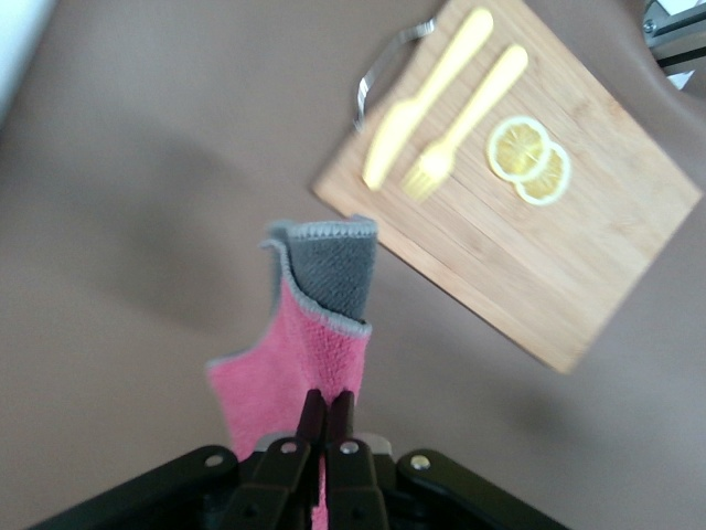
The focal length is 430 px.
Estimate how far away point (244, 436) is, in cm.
19.3
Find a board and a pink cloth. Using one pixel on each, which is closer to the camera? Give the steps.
Board: pixel (552, 221), depth ≈ 41.7 cm
Pink cloth: pixel (288, 370), depth ≈ 17.7 cm
Compare the depths: 17.7 < 41.7
Closer to the camera: pink cloth
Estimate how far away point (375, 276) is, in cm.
40.1
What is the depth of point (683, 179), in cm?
44.0
